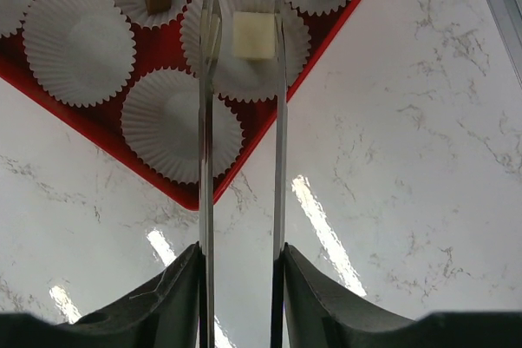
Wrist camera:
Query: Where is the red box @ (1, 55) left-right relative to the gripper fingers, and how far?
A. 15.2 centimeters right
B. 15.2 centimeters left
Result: B.
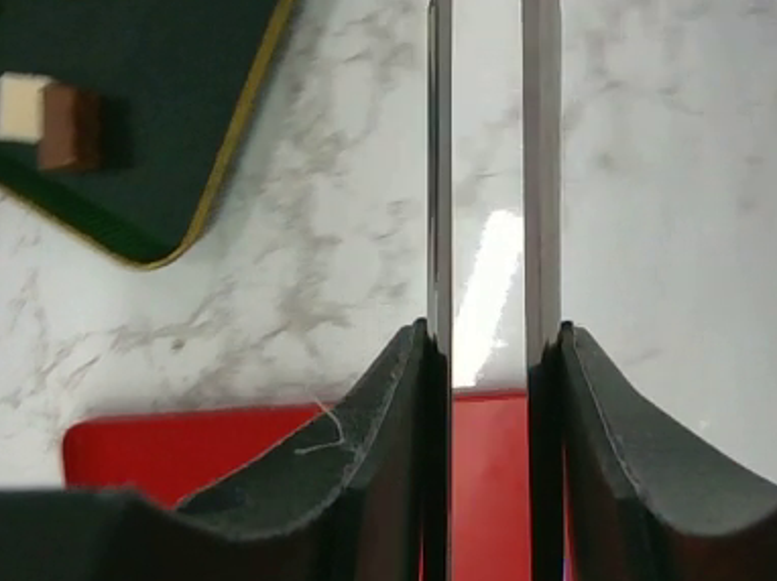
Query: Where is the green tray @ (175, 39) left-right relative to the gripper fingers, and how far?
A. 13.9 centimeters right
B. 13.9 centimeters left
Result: B.
